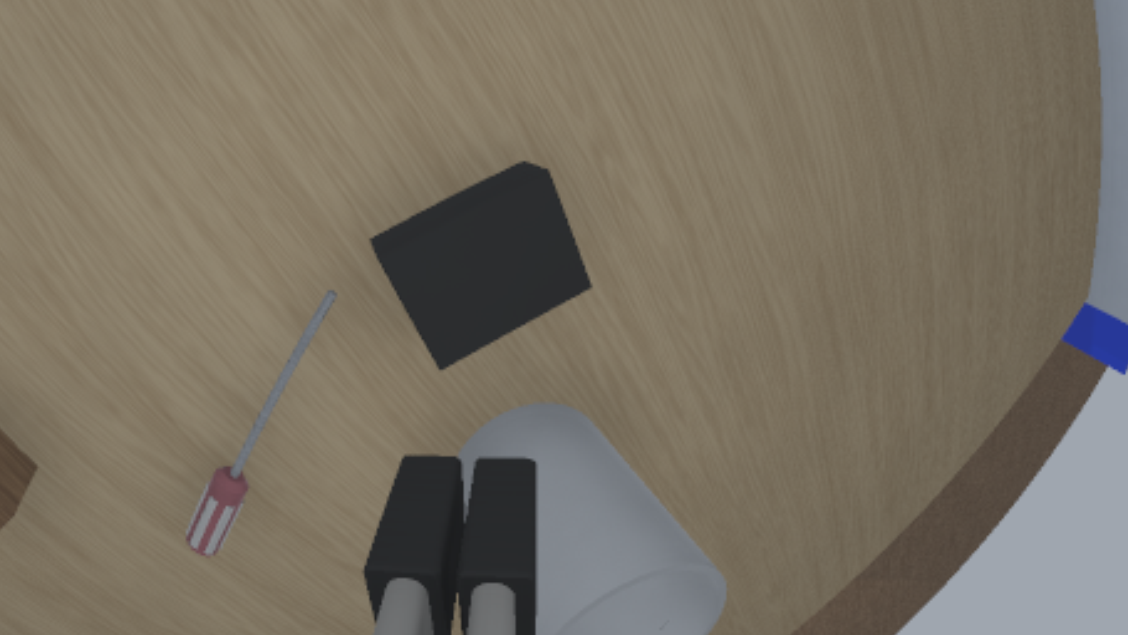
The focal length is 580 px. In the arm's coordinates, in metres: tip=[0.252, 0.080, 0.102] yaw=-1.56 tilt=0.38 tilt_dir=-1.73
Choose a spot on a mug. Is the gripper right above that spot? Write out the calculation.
Mug: at (601, 559)
Where the gripper would land: (379, 280)
Error right in the picture ≈ 0.046 m
Error up in the picture ≈ -0.063 m
Picture right, in the arm's axes = (cos(yaw), sin(yaw)) = (cos(-1.56), sin(-1.56)) = (0.011, -1.000)
Picture up, in the arm's axes = (-sin(yaw), cos(yaw)) = (1.000, 0.011)
Move = error right × picture right + error up × picture up = 0.046 × (0.011, -1.000) + (-0.063) × (1.000, 0.011) = (-0.062, -0.047) m
New position = tip + move = (0.252, 0.080) + (-0.062, -0.047) = (0.190, 0.033) m
Length of the move = √((-0.062)² + (-0.047)²) = 0.078 m
Lined up (within 0.02 m)? 0.078 ≥ 0.02, so no
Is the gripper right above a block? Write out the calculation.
Block: at (484, 261)
Where the gripper would land: (379, 280)
Error right in the picture ≈ 0.031 m
Error up in the picture ≈ 0.011 m
Picture right, in the arm's axes = (cos(yaw), sin(yaw)) = (cos(-1.56), sin(-1.56)) = (0.011, -1.000)
Picture up, in the arm's axes = (-sin(yaw), cos(yaw)) = (1.000, 0.011)
Move = error right × picture right + error up × picture up = 0.031 × (0.011, -1.000) + 0.011 × (1.000, 0.011) = (0.011, -0.031) m
New position = tip + move = (0.252, 0.080) + (0.011, -0.031) = (0.263, 0.049) m
Length of the move = √(0.011² + (-0.031)²) = 0.033 m
Lined up (within 0.02 m)? 0.033 ≥ 0.02, so no
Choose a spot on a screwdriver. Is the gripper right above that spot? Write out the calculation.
Screwdriver: at (229, 477)
Where the gripper would land: (379, 280)
Error right in the picture ≈ -0.068 m
Error up in the picture ≈ -0.063 m
Picture right, in the arm's axes = (cos(yaw), sin(yaw)) = (cos(-1.56), sin(-1.56)) = (0.011, -1.000)
Picture up, in the arm's axes = (-sin(yaw), cos(yaw)) = (1.000, 0.011)
Move = error right × picture right + error up × picture up = -0.068 × (0.011, -1.000) + (-0.063) × (1.000, 0.011) = (-0.064, 0.067) m
New position = tip + move = (0.252, 0.080) + (-0.064, 0.067) = (0.188, 0.147) m
Length of the move = √((-0.064)² + 0.067²) = 0.093 m
Lined up (within 0.02 m)? 0.093 ≥ 0.02, so no
